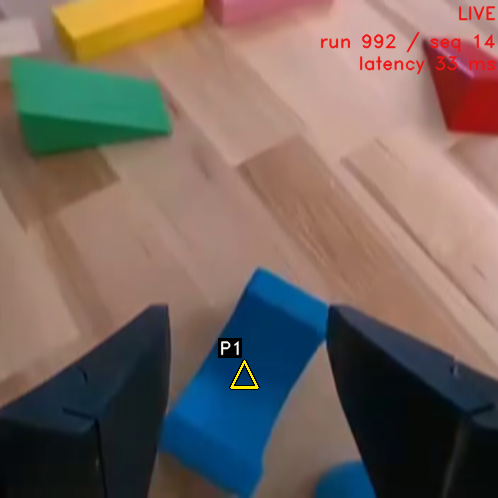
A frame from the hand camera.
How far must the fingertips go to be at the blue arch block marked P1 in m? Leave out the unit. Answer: 0.046
